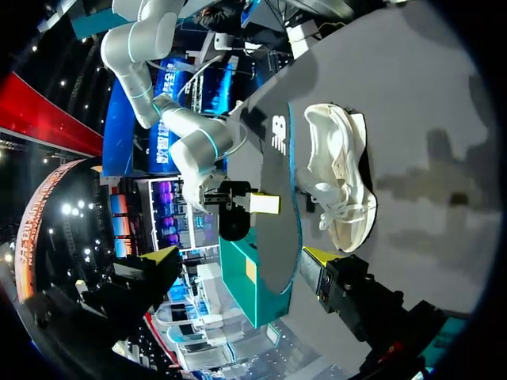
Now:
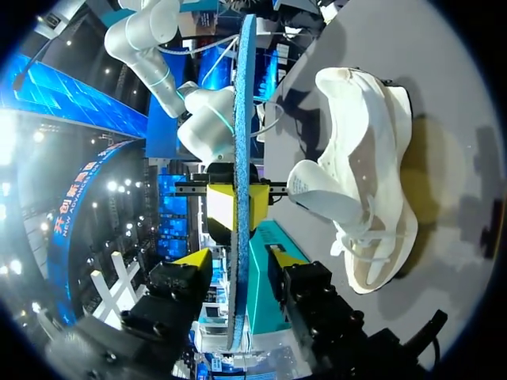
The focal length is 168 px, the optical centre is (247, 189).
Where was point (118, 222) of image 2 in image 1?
[75, 248]
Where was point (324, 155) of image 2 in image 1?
[310, 163]
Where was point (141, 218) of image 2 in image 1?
[97, 241]
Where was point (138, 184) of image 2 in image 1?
[91, 206]
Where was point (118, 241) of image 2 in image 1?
[78, 269]
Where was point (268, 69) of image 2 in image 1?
[222, 82]
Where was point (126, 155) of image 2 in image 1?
[78, 175]
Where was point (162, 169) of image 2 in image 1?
[113, 188]
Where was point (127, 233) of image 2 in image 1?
[87, 259]
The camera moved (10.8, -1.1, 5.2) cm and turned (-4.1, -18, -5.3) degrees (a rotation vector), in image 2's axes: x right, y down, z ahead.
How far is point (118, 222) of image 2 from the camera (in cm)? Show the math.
Same point in image 1: (75, 248)
Lens distortion: too large to triangulate
Depth ≈ 427.9 cm
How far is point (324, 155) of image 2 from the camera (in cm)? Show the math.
Same point in image 1: (310, 163)
Lens distortion: too large to triangulate
Depth ≈ 17.4 cm
